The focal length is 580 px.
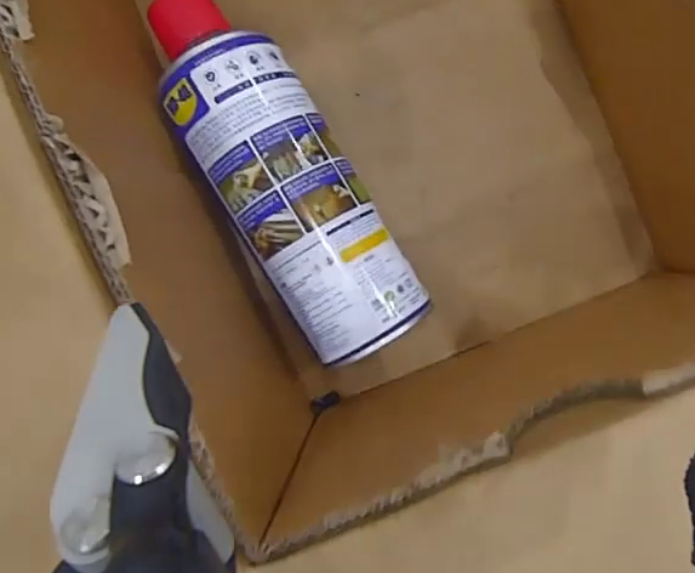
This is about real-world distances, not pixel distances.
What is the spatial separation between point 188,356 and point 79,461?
11.5 centimetres

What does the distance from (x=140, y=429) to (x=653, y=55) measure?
25.2 cm

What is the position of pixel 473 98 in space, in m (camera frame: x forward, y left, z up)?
(0.317, -0.067, 0.105)

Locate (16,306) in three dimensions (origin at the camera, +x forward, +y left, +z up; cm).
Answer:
(18.2, 9.5, -0.6)

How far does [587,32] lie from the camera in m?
0.29

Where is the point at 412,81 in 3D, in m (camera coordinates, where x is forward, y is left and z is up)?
(0.319, -0.033, 0.113)

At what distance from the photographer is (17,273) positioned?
0.595 feet

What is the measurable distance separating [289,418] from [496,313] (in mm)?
126

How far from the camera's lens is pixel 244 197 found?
0.27 m

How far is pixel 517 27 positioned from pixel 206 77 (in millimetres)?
170

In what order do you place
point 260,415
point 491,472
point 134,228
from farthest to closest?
1. point 260,415
2. point 134,228
3. point 491,472

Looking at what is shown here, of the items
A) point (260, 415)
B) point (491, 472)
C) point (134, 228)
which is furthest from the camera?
point (260, 415)

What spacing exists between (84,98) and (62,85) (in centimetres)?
1.2

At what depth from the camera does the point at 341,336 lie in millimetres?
267

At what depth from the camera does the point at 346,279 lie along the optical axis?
0.867 ft

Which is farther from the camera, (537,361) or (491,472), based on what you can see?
(537,361)

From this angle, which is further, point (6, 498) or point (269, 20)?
point (269, 20)

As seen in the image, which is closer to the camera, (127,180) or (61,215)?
(61,215)

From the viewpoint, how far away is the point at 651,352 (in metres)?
0.20

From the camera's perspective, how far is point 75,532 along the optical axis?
0.287ft

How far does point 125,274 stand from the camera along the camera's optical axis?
192 millimetres

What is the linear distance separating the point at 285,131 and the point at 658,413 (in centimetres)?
19.2

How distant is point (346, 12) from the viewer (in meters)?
0.32
